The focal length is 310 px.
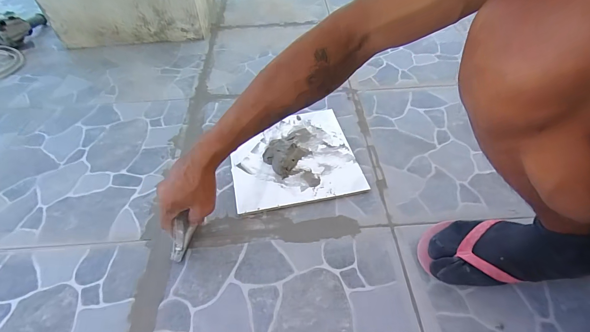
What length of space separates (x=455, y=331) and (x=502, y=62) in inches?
15.24

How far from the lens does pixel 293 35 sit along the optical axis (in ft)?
3.53

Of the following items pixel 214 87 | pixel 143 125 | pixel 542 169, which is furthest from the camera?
pixel 214 87

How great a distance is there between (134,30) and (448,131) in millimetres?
951

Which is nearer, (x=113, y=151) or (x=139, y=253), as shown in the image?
(x=139, y=253)

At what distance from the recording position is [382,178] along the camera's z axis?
612 millimetres

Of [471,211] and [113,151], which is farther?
[113,151]

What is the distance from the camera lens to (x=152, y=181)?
2.029 ft

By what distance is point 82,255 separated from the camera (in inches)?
20.26

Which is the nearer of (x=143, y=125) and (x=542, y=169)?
(x=542, y=169)

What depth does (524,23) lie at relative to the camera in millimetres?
181

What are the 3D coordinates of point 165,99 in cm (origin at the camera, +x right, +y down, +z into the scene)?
(-33.8, -17.4, 80.1)

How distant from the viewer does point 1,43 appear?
3.153 feet

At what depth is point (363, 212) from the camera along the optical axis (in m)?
0.56

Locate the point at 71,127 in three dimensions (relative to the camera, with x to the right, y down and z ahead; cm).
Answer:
(-53.5, -9.2, 73.2)

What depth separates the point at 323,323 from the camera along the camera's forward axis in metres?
0.44

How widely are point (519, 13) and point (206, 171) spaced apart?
347mm

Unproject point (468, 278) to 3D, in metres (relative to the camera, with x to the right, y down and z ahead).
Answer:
(0.257, 0.167, 0.452)

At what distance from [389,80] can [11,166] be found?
90.3 centimetres

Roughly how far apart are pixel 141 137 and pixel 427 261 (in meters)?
0.64

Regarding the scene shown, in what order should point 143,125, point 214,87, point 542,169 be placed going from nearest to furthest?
point 542,169, point 143,125, point 214,87

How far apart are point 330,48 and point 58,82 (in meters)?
0.88

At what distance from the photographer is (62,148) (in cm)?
68.2
